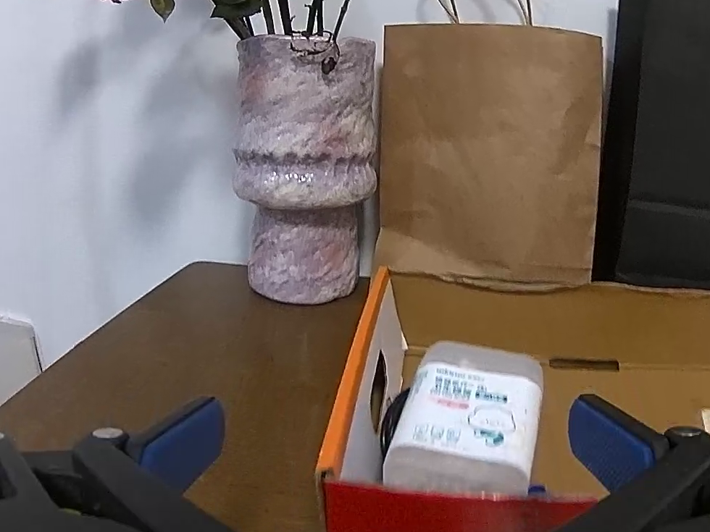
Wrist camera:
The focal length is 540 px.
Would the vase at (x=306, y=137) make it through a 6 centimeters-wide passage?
no
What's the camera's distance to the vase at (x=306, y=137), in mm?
442 millimeters.
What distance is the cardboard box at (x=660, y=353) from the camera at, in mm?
I'd estimate 411 millimeters.
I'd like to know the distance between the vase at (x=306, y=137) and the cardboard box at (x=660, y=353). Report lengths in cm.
Roughly 34.8 centimeters in a straight line.
